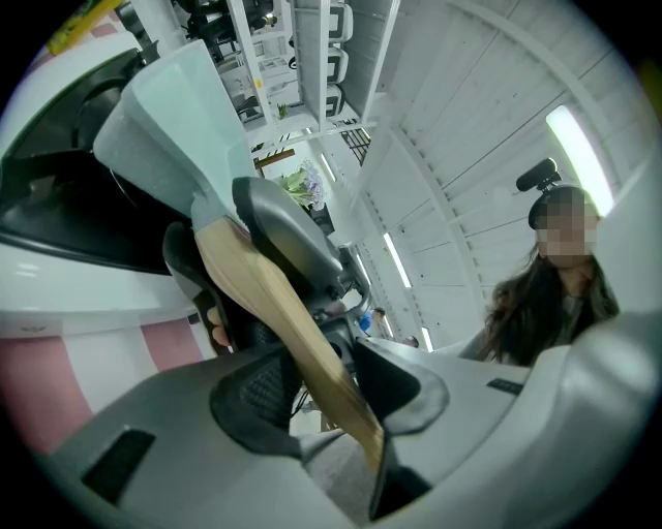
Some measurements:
<question>camera to the spot at pixel <353, 244> distance pls</question>
<answer>4.32 m</answer>
<question>How far away from the viewer does the spot at pixel <375, 252> sit?</question>
<answer>4.27 m</answer>
<question>What's nearer the camera in this picture, the spot at pixel <405, 157> or the spot at pixel <337, 219>?</question>
<answer>The spot at pixel <405, 157></answer>
<question>Give the 3D distance separating the spot at pixel <380, 259> and the spot at pixel <405, 157>.</question>
<answer>2.79 m</answer>
